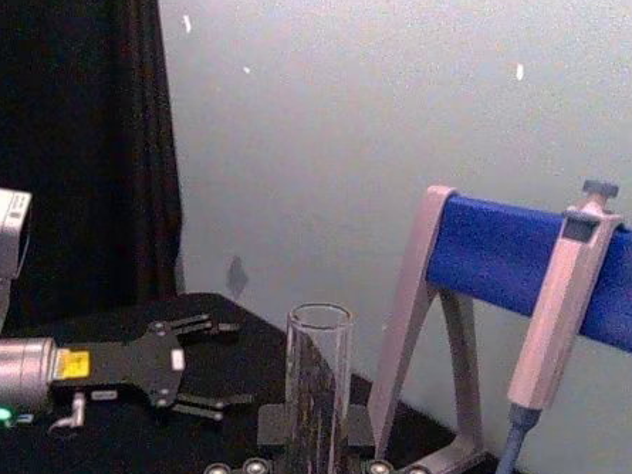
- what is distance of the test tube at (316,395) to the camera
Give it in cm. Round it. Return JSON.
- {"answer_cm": 14}
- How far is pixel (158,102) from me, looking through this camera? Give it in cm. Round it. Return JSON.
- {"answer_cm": 98}
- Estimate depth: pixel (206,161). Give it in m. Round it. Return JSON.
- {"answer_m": 0.93}
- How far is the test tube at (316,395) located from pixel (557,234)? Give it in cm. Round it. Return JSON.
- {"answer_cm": 27}
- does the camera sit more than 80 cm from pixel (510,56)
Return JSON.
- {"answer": false}
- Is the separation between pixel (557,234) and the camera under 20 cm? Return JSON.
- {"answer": false}
